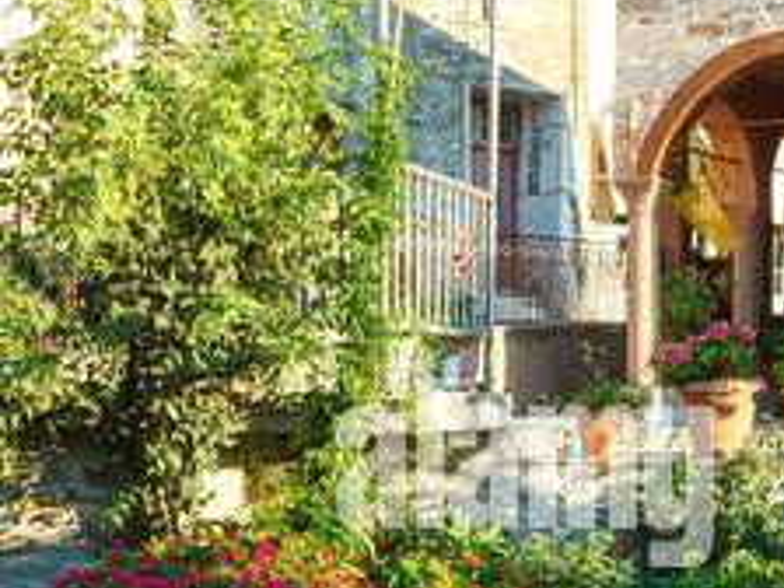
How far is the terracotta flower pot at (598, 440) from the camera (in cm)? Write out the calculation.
Edge pixels: (605, 411), (596, 468)
Physical size: about 35.0 cm
Size in pixels = sqrt((605 - 596)^2 + (468 - 411)^2) = 58 px
Focal length: about 1920 px
Distance from the camera = focal length * physical size / size in pixels = 1920 * 35.0 / 58 = 1158.6 cm
